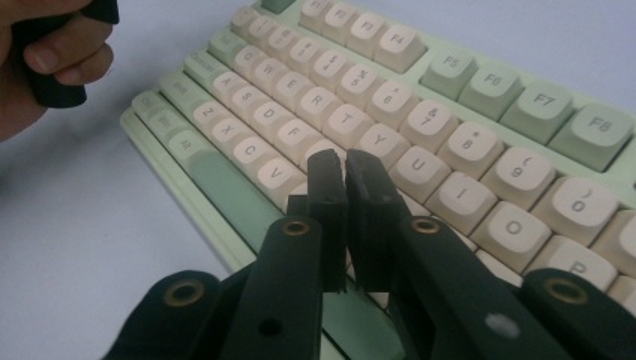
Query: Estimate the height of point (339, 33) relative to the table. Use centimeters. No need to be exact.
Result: 3 cm
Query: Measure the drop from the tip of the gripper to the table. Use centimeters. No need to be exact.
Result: 4 cm
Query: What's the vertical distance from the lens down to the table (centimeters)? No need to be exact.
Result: 14 cm
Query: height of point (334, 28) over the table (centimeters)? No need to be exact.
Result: 4 cm
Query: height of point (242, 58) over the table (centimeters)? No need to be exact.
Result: 3 cm
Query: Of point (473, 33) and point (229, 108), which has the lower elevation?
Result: point (473, 33)
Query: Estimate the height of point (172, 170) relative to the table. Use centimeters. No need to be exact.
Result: 2 cm
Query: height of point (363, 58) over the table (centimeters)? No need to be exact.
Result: 3 cm
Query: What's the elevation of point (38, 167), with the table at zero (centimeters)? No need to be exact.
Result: 0 cm
